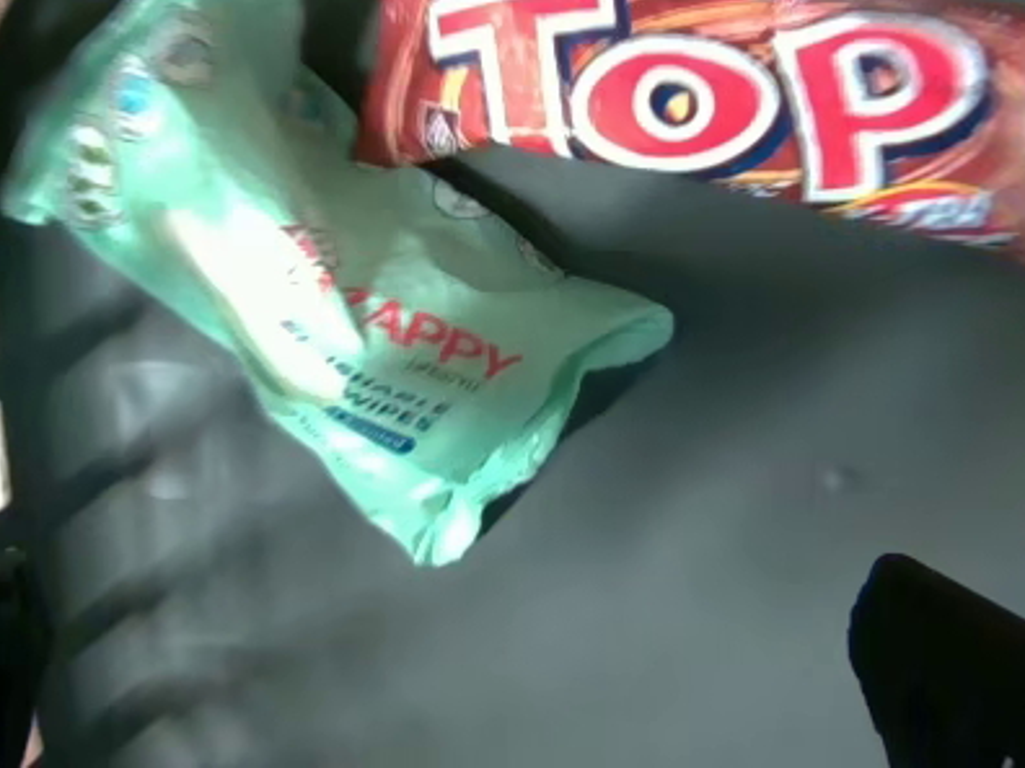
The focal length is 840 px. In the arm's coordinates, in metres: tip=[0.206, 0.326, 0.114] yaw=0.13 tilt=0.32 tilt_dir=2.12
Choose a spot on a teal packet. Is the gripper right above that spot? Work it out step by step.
Teal packet: at (415, 337)
Where the gripper would land: (475, 473)
Offset right in the image ≈ -0.011 m
Offset up in the image ≈ 0.021 m
Image right, in the arm's axes = (cos(yaw), sin(yaw)) = (cos(0.13), sin(0.13)) = (0.992, 0.130)
Image up, in the arm's axes = (-sin(yaw), cos(yaw)) = (-0.130, 0.992)
Move = offset right * image right + offset up * image up = -0.011 * (0.992, 0.130) + 0.021 * (-0.130, 0.992) = (-0.014, 0.019) m
Goal = tip + move = (0.206, 0.326) + (-0.014, 0.019) = (0.192, 0.345) m
Length of the move = sqrt((-0.014)^2 + 0.019^2) = 0.024 m
Lined up (within 0.02 m)? 0.024 >= 0.02, so no
